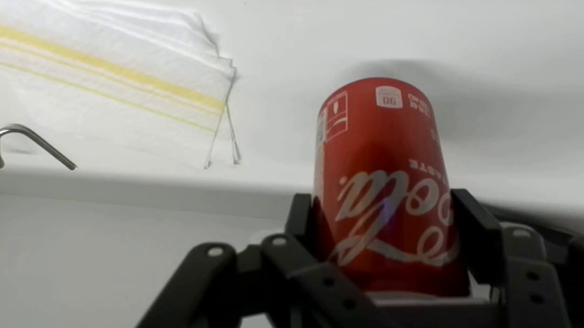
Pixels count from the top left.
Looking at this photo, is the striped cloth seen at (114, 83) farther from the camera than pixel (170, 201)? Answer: No
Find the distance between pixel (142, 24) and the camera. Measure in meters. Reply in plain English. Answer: The estimated depth of pixel (142, 24) from the camera is 0.214 m.
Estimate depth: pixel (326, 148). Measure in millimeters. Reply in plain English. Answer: In camera coordinates, pixel (326, 148) has a depth of 165 mm.
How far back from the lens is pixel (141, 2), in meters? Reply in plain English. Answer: The distance between the lens and pixel (141, 2) is 0.201 m.
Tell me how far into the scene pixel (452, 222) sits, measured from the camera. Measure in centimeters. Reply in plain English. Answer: Pixel (452, 222) appears at a camera distance of 13.9 cm.
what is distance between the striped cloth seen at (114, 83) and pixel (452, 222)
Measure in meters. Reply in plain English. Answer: A straight line from the striped cloth seen at (114, 83) to pixel (452, 222) would be 0.227 m long.
